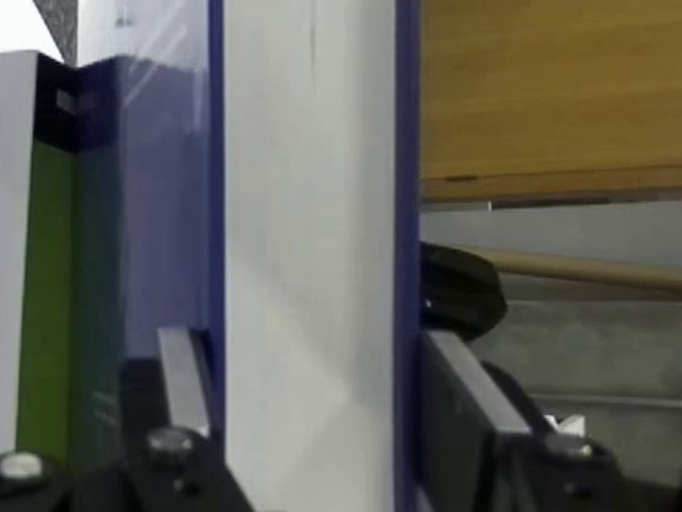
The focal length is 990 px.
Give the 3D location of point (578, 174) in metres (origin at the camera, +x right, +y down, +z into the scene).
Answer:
(0.769, -0.274, 3.614)

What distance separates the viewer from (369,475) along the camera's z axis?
0.174 metres

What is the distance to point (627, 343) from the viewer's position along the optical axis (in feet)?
10.499

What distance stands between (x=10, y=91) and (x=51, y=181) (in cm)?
3.2

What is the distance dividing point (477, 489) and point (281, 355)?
0.125 feet

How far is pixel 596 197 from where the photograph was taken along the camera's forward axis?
359.8 centimetres

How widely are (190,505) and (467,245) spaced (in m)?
3.664

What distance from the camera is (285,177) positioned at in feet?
0.553

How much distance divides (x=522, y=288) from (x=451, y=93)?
81.2 centimetres

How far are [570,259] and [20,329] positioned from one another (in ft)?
10.892

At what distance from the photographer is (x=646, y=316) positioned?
10.518 feet

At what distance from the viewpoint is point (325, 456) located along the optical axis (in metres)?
0.170

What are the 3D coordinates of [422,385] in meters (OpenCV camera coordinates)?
(0.013, 0.022, 0.175)

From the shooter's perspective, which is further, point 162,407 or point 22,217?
point 22,217

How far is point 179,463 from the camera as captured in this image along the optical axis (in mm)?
120

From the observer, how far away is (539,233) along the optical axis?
144.51 inches

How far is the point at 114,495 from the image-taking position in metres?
0.119

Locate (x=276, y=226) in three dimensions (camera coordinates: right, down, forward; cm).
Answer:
(-1.1, -0.5, 16.8)

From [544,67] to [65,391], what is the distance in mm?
3546
